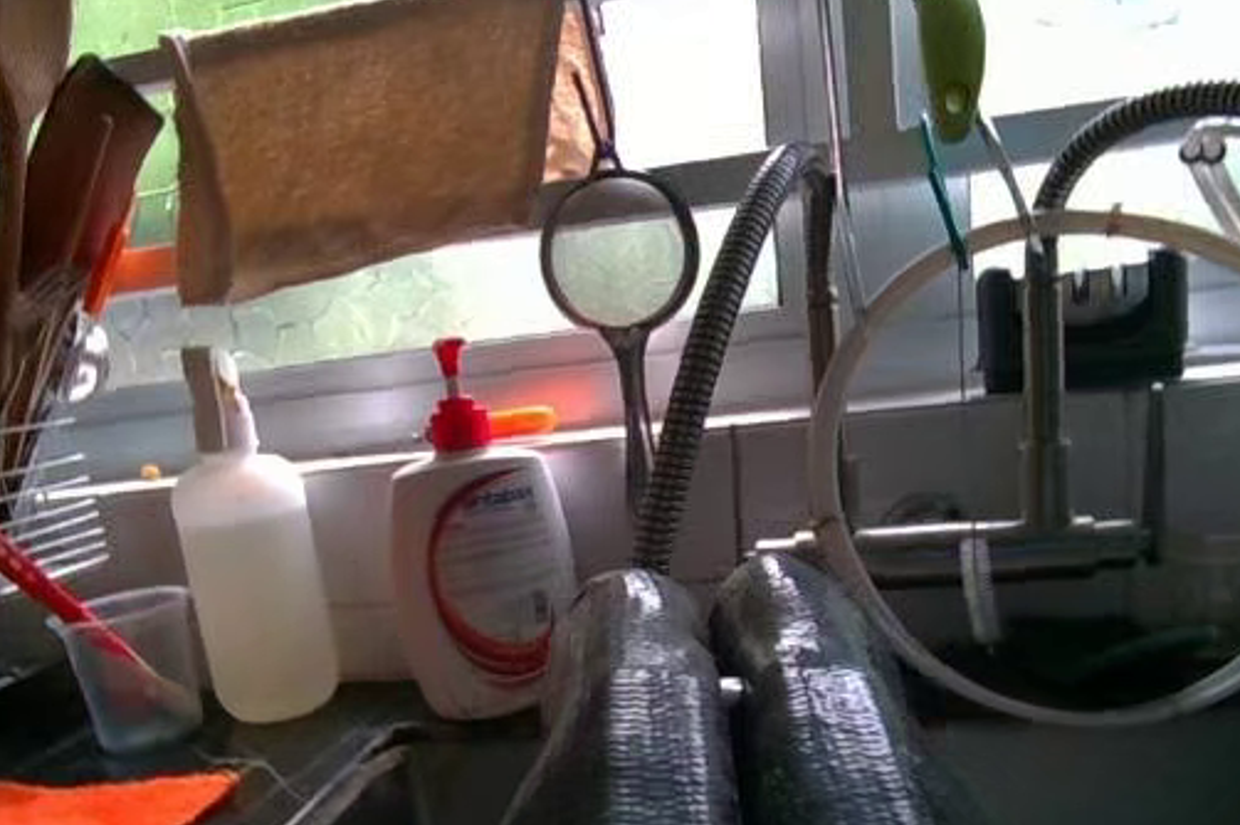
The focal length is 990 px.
**Question:** Is the plain white bottle @ (250, 574) more than 20 cm in width? Answer yes or no.
**Answer:** No

**Question:** How long is the plain white bottle @ (250, 574) physically (cm)? Reply in plain English.
**Answer:** It comes to about 20.3 cm.

